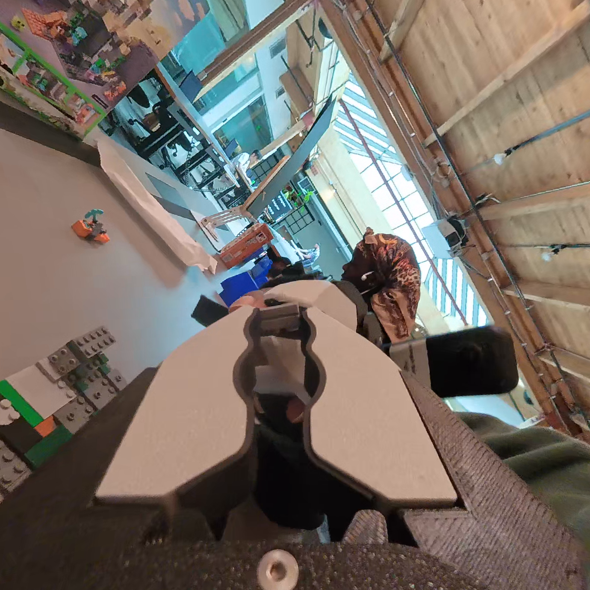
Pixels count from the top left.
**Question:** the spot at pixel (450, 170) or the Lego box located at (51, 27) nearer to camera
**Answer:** the Lego box located at (51, 27)

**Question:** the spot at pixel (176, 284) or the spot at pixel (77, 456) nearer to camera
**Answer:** the spot at pixel (77, 456)

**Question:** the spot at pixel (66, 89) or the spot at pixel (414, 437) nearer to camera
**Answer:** the spot at pixel (414, 437)

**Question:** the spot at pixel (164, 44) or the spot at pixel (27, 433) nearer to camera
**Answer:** the spot at pixel (27, 433)

